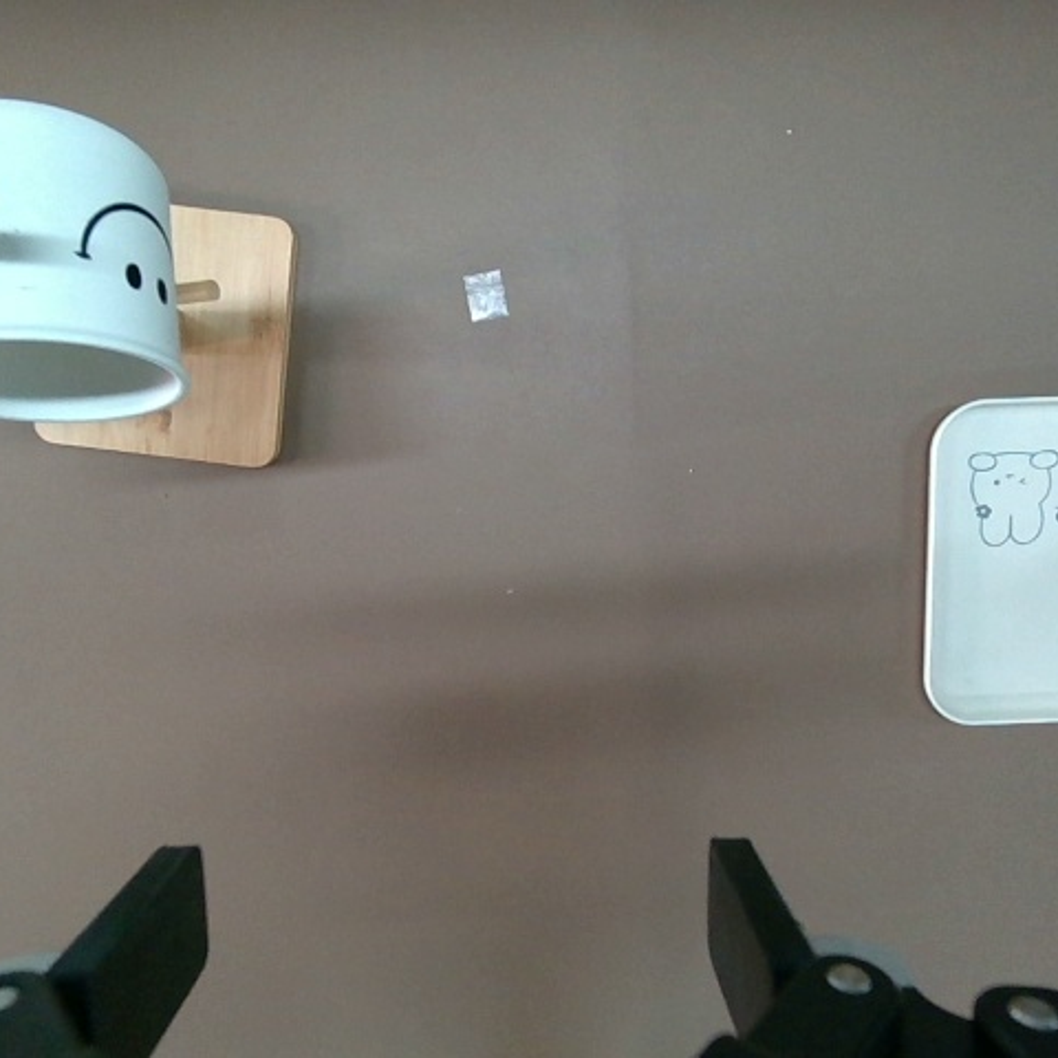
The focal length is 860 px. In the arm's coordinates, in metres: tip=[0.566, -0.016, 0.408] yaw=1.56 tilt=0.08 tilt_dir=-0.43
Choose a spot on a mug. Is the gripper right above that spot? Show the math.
Mug: at (31, 307)
Spot straight below the gripper: (520, 534)
Gap right in the image ~ -0.145 m
Gap up in the image ~ 0.119 m
Image right, in the arm's axes = (cos(yaw), sin(yaw)) = (cos(1.56), sin(1.56)) = (0.011, 1.000)
Image up, in the arm's axes = (-sin(yaw), cos(yaw)) = (-1.000, 0.011)
Move = gap right * image right + gap up * image up = -0.145 * (0.011, 1.000) + 0.119 * (-1.000, 0.011) = (-0.121, -0.144) m
Target = tip + move = (0.566, -0.016) + (-0.121, -0.144) = (0.445, -0.160) m
Length of the move = sqrt((-0.121)**2 + (-0.144)**2) = 0.188 m
Lined up (within 0.02 m)? 0.188 >= 0.02, so no
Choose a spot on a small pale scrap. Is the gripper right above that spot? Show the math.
Small pale scrap: at (488, 298)
Spot straight below the gripper: (520, 534)
Gap right in the image ~ -0.018 m
Gap up in the image ~ 0.153 m
Image right, in the arm's axes = (cos(yaw), sin(yaw)) = (cos(1.56), sin(1.56)) = (0.011, 1.000)
Image up, in the arm's axes = (-sin(yaw), cos(yaw)) = (-1.000, 0.011)
Move = gap right * image right + gap up * image up = -0.018 * (0.011, 1.000) + 0.153 * (-1.000, 0.011) = (-0.153, -0.016) m
Target = tip + move = (0.566, -0.016) + (-0.153, -0.016) = (0.413, -0.032) m
Length of the move = sqrt((-0.153)**2 + (-0.016)**2) = 0.154 m
Lined up (within 0.02 m)? 0.154 >= 0.02, so no
